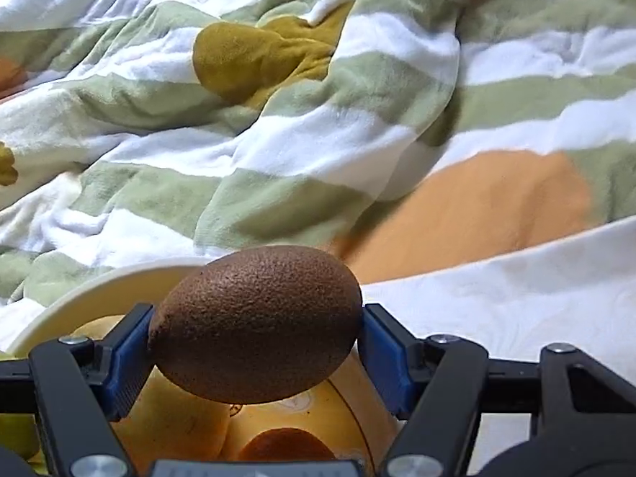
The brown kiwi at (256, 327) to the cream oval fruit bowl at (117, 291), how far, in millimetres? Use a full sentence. The real-world distance between the brown kiwi at (256, 327) and the cream oval fruit bowl at (117, 291) is approximately 116 mm.
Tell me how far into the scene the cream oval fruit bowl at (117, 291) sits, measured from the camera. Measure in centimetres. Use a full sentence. The camera is separated from the cream oval fruit bowl at (117, 291) by 21.3 cm.
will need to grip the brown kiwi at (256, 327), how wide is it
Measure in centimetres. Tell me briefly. Edge to edge, the brown kiwi at (256, 327) spans 4.9 cm.
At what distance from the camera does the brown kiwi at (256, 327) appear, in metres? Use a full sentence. In this image, the depth of the brown kiwi at (256, 327) is roughly 0.112 m.
